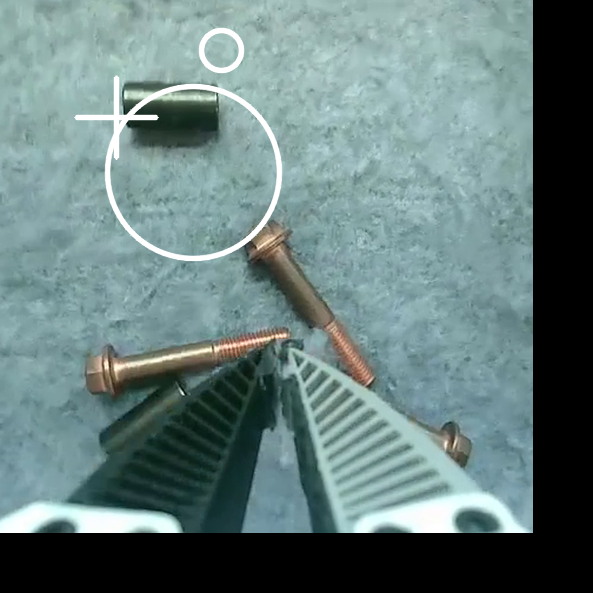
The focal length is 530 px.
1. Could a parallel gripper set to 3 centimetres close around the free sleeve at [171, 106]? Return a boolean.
true
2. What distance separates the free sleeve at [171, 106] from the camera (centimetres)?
20
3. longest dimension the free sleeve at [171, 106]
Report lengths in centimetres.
4
